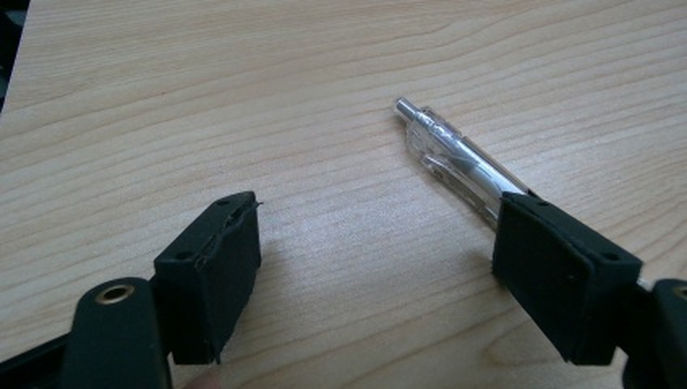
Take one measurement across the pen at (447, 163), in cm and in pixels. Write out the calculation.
Physical size ≈ 1.6 cm
Edges: (436, 176), (469, 140)
Size in the image = sqrt((469 - 436)^2 + (176 - 140)^2) = 49 px
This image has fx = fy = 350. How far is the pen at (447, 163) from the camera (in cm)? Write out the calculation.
Depth = focal length * physical size / size in the image = 350 * 1.6 / 49 = 11.4 cm
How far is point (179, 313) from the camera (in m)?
0.064
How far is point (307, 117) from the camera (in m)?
0.133
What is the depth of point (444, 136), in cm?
11.6
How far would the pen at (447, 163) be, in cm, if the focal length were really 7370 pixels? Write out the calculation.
Depth = focal length * physical size / size in the image = 7370 * 1.6 / 49 = 240.7 cm
